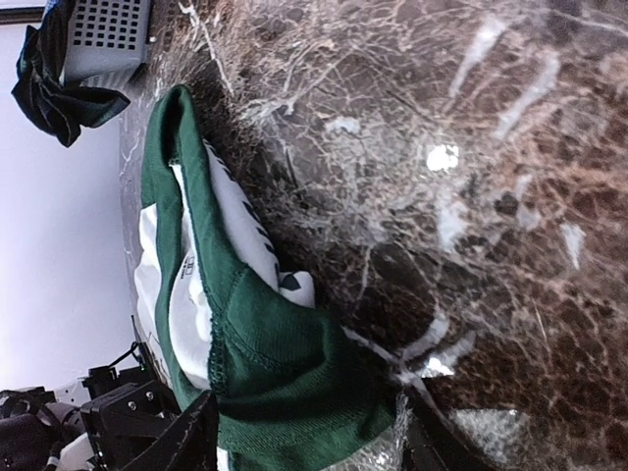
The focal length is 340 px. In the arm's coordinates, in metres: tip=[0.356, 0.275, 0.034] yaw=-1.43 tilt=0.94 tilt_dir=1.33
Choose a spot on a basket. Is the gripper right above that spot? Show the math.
Basket: pixel (108, 31)
Where the gripper would land: (306, 406)
Offset right in the image ~ -0.324 m
Offset up in the image ~ 0.257 m
Image right, in the arm's axes = (cos(yaw), sin(yaw)) = (cos(-1.43), sin(-1.43)) = (0.140, -0.990)
Image up, in the arm's axes = (-sin(yaw), cos(yaw)) = (0.990, 0.140)
Move = offset right * image right + offset up * image up = -0.324 * (0.140, -0.990) + 0.257 * (0.990, 0.140) = (0.209, 0.357) m
Target = tip + move = (0.356, 0.275) + (0.209, 0.357) = (0.565, 0.632) m
Distance to move = sqrt(0.209**2 + 0.357**2) = 0.414 m
Lined up (within 0.02 m)? 0.414 >= 0.02, so no
